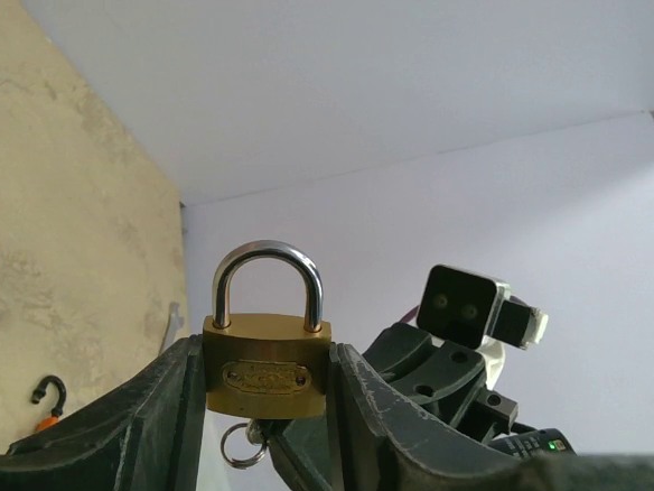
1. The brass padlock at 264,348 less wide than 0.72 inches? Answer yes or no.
No
